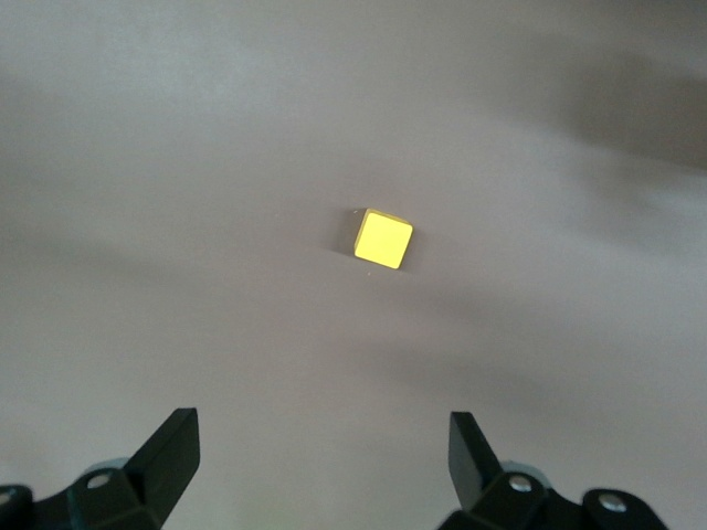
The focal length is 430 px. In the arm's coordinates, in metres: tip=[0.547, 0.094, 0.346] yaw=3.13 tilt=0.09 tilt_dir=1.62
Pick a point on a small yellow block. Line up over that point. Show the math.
Small yellow block: at (382, 239)
Where the gripper would land: (342, 257)
Gap right in the image: about 0.045 m
Gap up in the image: about 0.028 m
Image right, in the arm's axes = (cos(yaw), sin(yaw)) = (cos(3.13), sin(3.13)) = (-1.000, 0.012)
Image up, in the arm's axes = (-sin(yaw), cos(yaw)) = (-0.012, -1.000)
Move = gap right * image right + gap up * image up = 0.045 * (-1.000, 0.012) + 0.028 * (-0.012, -1.000) = (-0.045, -0.027) m
Target = tip + move = (0.547, 0.094) + (-0.045, -0.027) = (0.502, 0.067) m
Length of the move = sqrt((-0.045)^2 + (-0.027)^2) = 0.052 m
Lined up before the move (within 0.02 m)? 0.052 >= 0.02, so no
